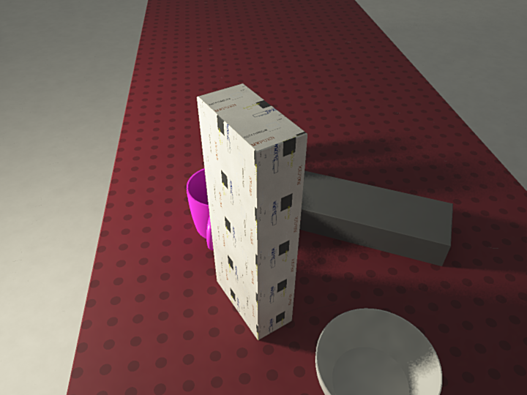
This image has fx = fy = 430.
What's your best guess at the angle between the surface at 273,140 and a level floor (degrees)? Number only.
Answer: 1
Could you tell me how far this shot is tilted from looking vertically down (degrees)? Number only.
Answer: 48
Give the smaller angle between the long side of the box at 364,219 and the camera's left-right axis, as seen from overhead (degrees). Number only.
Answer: 20
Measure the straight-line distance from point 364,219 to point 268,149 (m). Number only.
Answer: 0.28
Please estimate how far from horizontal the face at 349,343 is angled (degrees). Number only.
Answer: 47
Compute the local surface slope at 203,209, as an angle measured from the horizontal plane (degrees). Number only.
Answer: 89
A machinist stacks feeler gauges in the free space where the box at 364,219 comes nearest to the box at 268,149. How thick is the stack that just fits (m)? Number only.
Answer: 0.08
